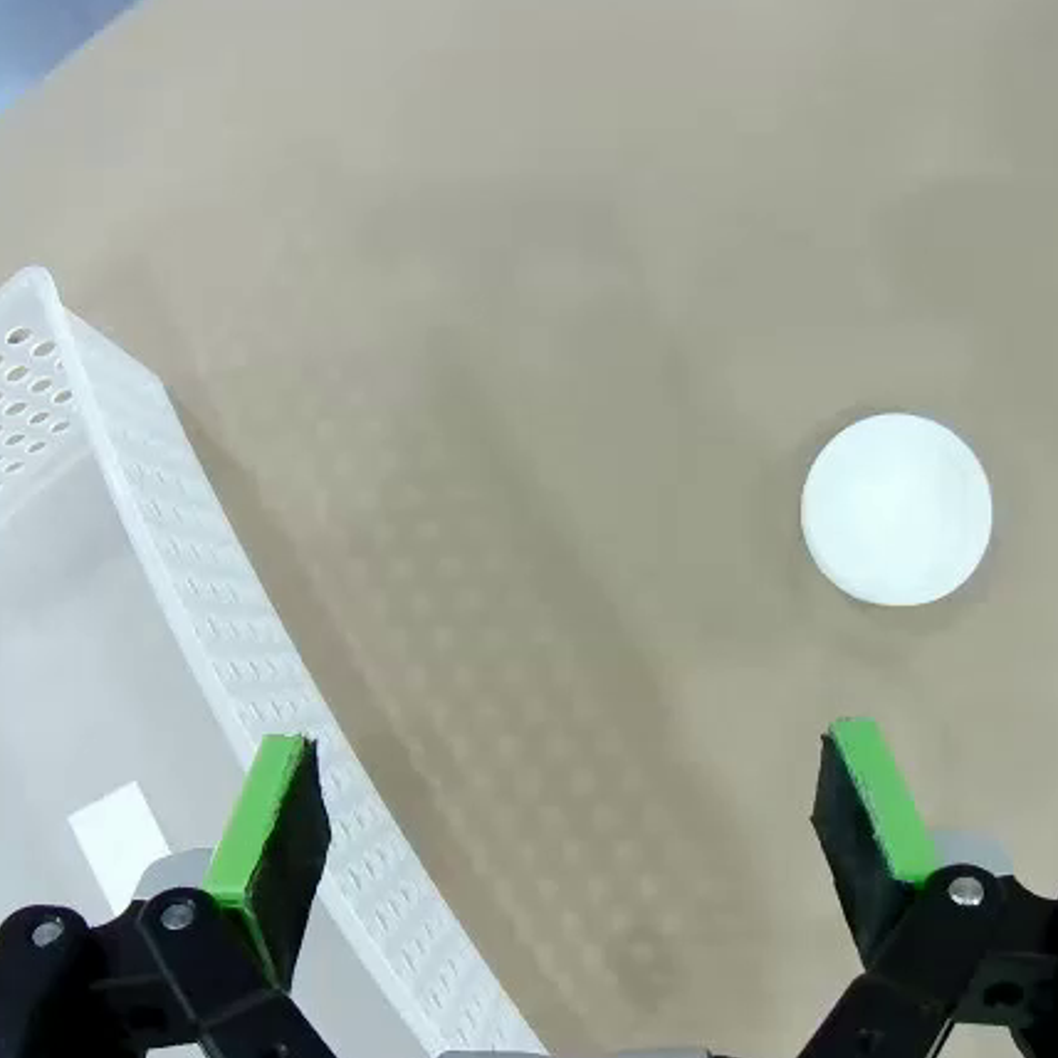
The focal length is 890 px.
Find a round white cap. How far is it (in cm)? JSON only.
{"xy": [898, 512], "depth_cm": 23.8}
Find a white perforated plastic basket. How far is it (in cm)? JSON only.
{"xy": [87, 562], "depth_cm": 26.8}
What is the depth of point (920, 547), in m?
0.237
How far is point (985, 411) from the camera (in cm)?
24.9
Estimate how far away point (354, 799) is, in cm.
23.7
